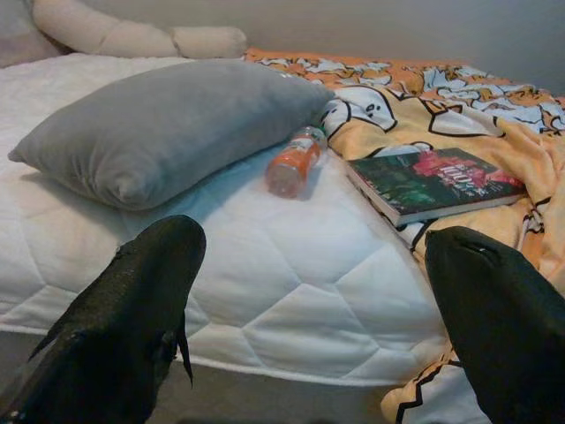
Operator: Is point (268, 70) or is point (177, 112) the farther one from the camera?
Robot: I'd go with point (268, 70).
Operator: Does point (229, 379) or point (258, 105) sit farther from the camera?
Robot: Looks like point (258, 105).
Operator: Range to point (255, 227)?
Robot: I'd say 43.8 centimetres.
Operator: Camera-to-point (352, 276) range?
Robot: Close to 39.9 centimetres.
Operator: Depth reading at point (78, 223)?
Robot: Depth: 43.1 centimetres.
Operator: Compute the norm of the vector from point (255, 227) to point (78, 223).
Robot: Around 21.1 centimetres, point to point.
